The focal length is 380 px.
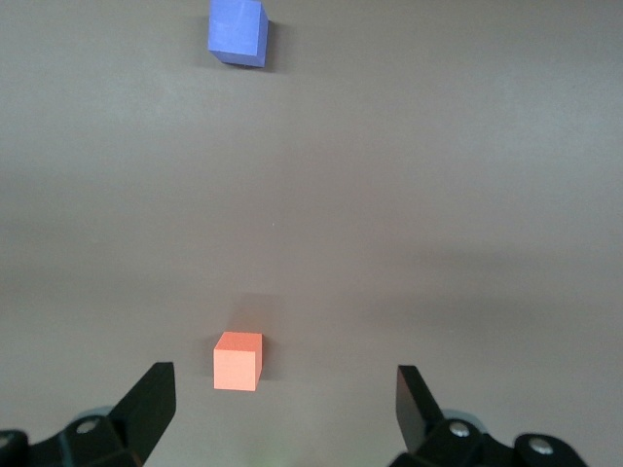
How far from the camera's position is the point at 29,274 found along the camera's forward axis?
573 millimetres

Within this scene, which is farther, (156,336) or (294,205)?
(156,336)

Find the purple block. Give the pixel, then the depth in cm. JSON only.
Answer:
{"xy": [236, 32], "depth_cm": 44.1}

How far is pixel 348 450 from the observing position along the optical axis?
24.77 inches

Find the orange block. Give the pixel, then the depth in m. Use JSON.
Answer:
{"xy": [238, 361], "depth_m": 0.533}

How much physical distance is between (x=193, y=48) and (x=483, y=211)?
1.520 ft

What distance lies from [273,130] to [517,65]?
341 mm

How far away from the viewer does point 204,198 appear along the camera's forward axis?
545mm

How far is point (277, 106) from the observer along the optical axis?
517 mm

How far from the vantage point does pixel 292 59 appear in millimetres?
504

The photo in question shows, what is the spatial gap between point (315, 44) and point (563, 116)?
35.2cm

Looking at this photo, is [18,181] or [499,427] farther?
[499,427]

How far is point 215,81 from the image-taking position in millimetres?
512

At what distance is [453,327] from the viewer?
1.901 feet

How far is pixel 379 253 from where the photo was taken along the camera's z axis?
557 mm

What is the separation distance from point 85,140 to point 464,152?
536 mm

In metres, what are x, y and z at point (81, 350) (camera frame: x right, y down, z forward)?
(-0.373, 0.186, 0.599)

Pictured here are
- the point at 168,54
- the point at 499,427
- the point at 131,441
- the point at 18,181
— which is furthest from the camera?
the point at 499,427

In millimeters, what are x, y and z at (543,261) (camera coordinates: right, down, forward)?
(341, 39, 555)
